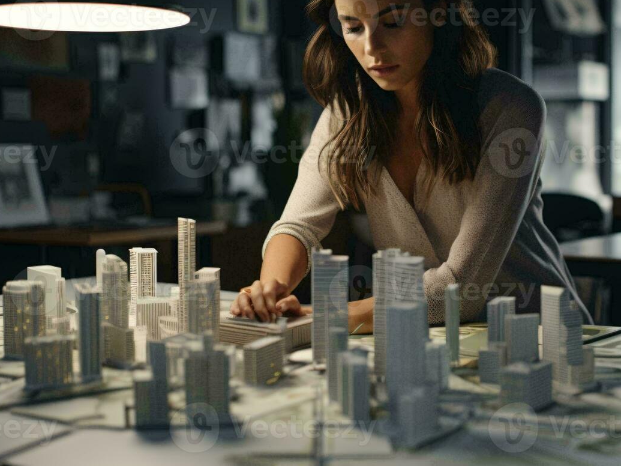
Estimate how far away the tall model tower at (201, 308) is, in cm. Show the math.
Edges: (214, 268), (214, 340)
Physical size: about 9.9 cm
Size in the image = 340 - 268 = 72 px
Focal length: about 830 px
Distance = focal length * physical size / size in the image = 830 * 9.9 / 72 = 114.1 cm
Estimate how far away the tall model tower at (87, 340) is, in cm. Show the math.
Edges: (88, 285), (92, 383)
Physical size: about 12.3 cm
Size in the image = sqrt((92 - 88)^2 + (383 - 285)^2) = 98 px
Distance = focal length * physical size / size in the image = 830 * 12.3 / 98 = 104.2 cm
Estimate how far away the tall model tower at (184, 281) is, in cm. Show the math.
Edges: (187, 218), (186, 331)
Physical size: about 18.2 cm
Size in the image = sqrt((187 - 186)^2 + (331 - 218)^2) = 113 px
Distance = focal length * physical size / size in the image = 830 * 18.2 / 113 = 133.7 cm
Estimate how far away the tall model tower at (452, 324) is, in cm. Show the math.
Edges: (452, 283), (452, 365)
Physical size: about 11.2 cm
Size in the image = 365 - 283 = 82 px
Distance = focal length * physical size / size in the image = 830 * 11.2 / 82 = 113.4 cm
